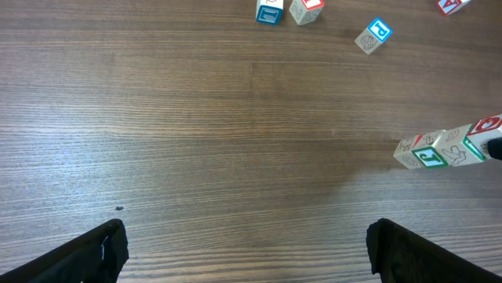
Operator: Give the horizontal offset in the image from the fingertips to the red drawing at (x=490, y=123). Measure in centimetres. Roughly is fine.
Robot: Right 22 cm.
Operator: How far ahead of your fingertips is the red drawing at (x=490, y=123), counting only the way the gripper faces? Measure in centimetres. Roughly is fine.
Robot: 15 cm.
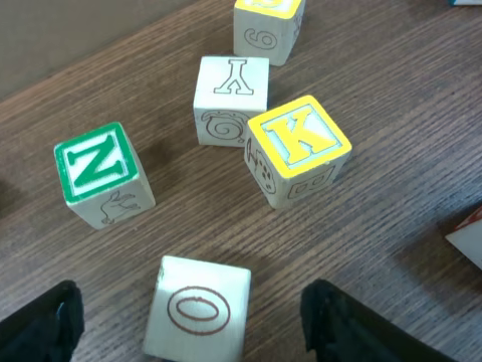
Operator: Give the horizontal offset in the image from the fingertips to the yellow-topped cube at (x=298, y=145). Measure in centimetres. Roughly is fine.
Robot: Right 4 cm.
Operator: How far ahead of your fingertips is the yellow-topped cube at (x=298, y=145), counting only the way the gripper faces? Measure in centimetres. Roughly is fine.
Robot: 5 cm.
